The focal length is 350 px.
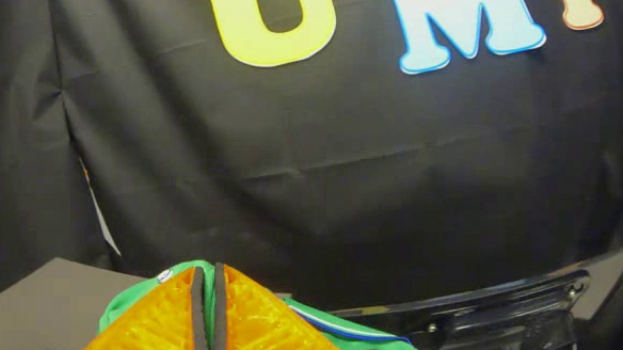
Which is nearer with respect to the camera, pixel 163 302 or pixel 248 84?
pixel 163 302

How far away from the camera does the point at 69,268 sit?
399 millimetres

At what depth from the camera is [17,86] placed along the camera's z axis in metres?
0.627

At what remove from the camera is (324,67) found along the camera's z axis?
0.760 metres

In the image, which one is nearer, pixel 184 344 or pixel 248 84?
pixel 184 344

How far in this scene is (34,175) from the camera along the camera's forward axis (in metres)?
0.683

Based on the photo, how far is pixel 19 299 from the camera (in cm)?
30.8

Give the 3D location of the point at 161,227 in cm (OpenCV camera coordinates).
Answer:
(-41.4, 18.2, 91.8)

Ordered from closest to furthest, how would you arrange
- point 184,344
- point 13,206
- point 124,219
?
point 184,344 < point 13,206 < point 124,219

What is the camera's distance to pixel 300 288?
0.973 m

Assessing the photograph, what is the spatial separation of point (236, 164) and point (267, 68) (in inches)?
11.15

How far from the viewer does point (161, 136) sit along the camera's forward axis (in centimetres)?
83.3

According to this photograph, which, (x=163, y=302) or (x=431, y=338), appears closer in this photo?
(x=163, y=302)

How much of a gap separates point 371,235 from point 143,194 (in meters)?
0.622

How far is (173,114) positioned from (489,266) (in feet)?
3.225

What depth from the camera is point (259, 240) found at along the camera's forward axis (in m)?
0.931

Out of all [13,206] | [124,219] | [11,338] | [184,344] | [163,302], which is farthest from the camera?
[124,219]

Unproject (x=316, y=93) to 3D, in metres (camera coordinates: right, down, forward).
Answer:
(0.016, -0.211, 0.781)

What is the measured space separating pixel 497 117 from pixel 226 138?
66.1 centimetres

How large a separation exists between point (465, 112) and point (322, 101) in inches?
13.25

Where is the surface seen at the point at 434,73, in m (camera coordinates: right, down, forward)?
(0.286, -0.242, 0.717)

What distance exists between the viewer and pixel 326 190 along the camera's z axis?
0.851 m

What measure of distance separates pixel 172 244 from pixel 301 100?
59.0cm
